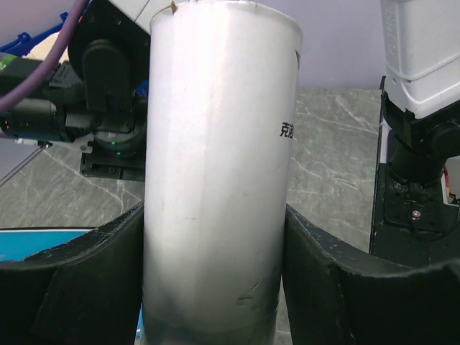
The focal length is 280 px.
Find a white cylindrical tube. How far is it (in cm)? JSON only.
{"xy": [223, 84], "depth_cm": 9.1}
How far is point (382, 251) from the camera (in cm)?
35.1
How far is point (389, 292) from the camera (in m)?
0.047
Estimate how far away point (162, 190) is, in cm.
10.0
